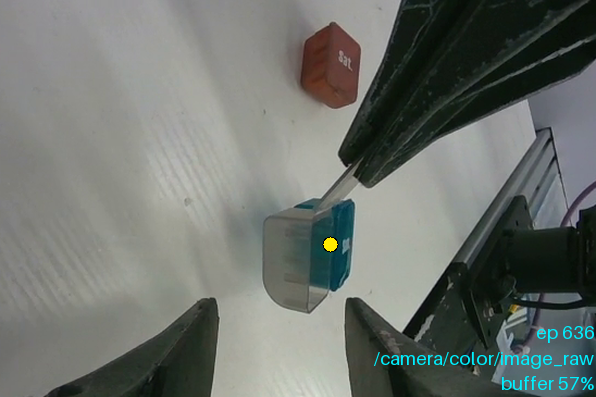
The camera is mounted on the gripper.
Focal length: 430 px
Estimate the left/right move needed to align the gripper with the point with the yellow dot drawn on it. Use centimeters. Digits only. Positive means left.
-2.0
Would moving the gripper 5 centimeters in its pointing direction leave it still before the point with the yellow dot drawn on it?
No.
